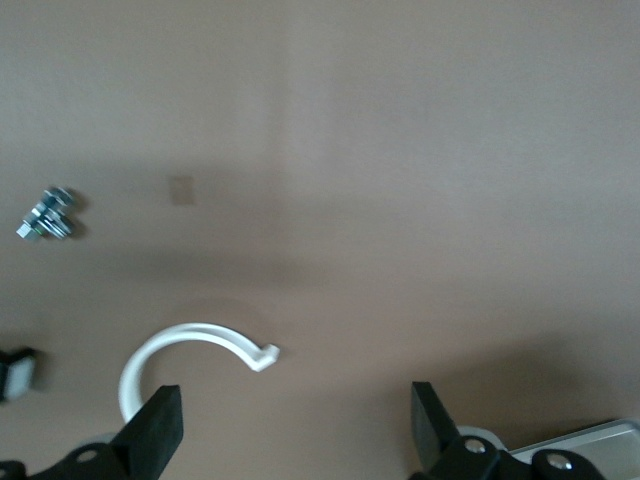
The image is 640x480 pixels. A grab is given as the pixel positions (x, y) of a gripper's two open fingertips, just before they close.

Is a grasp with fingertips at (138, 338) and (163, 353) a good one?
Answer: Yes

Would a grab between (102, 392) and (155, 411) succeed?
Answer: No

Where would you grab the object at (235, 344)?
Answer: [[174, 318], [187, 345]]

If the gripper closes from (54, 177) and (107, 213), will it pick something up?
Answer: No

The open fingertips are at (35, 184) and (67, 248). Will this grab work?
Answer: Yes

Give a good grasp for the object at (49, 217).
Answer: [[30, 202], [83, 236]]

